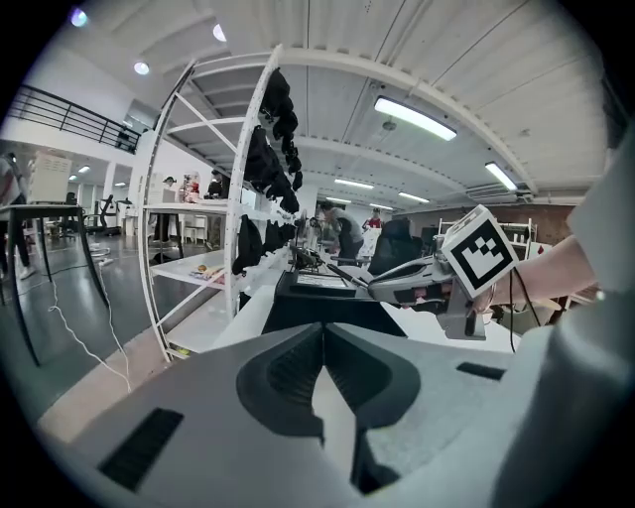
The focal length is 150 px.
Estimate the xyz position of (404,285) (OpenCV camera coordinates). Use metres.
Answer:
(0.107, 0.044, 0.174)

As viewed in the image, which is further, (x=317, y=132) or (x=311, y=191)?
(x=311, y=191)

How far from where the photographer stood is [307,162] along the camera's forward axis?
3.848 m

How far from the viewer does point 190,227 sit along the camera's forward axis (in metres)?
3.084

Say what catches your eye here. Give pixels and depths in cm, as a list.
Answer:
- flat black box (318, 312): 31.3 cm

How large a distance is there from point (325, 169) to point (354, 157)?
3.994 ft

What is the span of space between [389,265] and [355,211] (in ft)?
13.962

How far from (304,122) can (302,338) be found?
3.233m

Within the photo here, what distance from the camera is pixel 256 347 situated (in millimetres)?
65

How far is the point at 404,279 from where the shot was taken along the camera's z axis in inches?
7.24

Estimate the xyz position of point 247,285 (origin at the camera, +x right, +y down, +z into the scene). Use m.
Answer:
(-0.389, 0.185, 0.743)

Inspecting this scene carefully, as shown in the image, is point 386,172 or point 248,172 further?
point 386,172

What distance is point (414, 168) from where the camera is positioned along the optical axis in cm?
297.0

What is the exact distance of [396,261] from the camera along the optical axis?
3.657 ft

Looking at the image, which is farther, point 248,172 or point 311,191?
point 311,191

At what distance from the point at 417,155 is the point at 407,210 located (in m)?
2.789

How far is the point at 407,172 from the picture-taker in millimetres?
3262

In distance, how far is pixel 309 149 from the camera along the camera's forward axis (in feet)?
10.259
